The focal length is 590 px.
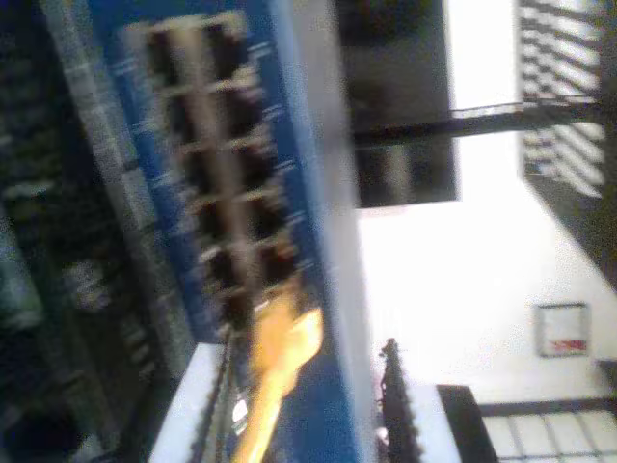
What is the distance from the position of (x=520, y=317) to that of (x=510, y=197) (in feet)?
3.403

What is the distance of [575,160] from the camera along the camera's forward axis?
43.1 cm

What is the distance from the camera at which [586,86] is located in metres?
0.383

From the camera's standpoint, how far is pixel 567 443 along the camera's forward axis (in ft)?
13.608

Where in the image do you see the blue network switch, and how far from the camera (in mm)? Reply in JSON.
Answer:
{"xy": [242, 182], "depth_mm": 148}

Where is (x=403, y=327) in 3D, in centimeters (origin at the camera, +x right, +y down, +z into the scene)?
(63.9, 71.3, 427.5)

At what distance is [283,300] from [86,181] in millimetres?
59

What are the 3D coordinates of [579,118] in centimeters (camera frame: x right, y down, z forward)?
(18.2, -7.6, 40.7)

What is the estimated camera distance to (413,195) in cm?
369.4

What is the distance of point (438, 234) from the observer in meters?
3.865

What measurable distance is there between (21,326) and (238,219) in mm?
64

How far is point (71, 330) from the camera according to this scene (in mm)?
157

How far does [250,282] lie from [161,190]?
34 mm

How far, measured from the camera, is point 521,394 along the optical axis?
4663 mm

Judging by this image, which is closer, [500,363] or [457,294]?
[457,294]

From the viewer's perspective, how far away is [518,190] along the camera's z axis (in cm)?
371.3

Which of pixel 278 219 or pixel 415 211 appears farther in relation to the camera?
pixel 415 211

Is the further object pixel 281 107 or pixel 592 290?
pixel 592 290

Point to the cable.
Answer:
[275,363]
